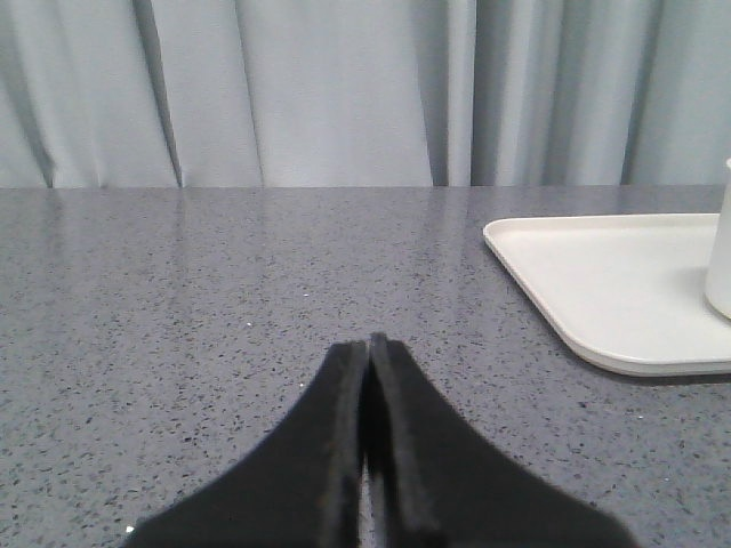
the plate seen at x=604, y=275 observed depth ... 388 mm.
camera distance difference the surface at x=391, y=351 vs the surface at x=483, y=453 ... 35 mm.
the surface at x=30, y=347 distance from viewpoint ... 299 mm.
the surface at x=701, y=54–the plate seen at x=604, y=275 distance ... 326 mm.
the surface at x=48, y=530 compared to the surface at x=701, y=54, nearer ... The surface at x=48, y=530.
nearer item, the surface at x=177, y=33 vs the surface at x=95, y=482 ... The surface at x=95, y=482.
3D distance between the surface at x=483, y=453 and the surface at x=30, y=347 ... 300 mm.
